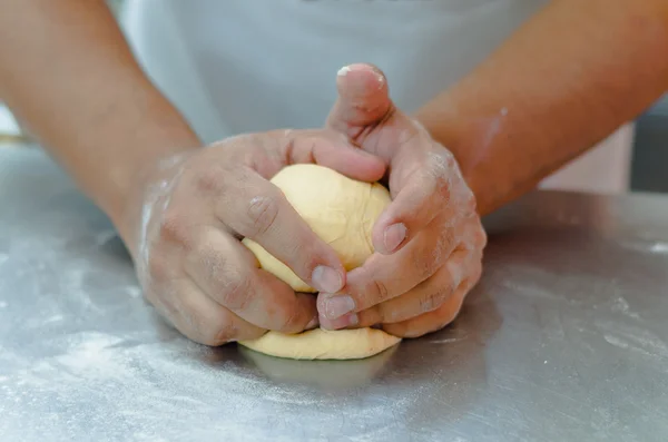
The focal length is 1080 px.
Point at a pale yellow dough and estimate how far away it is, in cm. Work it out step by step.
Location: (351, 243)
Endpoints: (320, 359), (331, 169)
Size in the image = sqrt((331 - 320)^2 + (359 - 169)^2) = 190 px
Physical size: about 10.5 cm
Distance from the camera = focal length * physical size / size in the image = 1080 * 10.5 / 190 = 59.7 cm
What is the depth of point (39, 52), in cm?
70.2
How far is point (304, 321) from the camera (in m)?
0.582
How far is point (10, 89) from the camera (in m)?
0.724
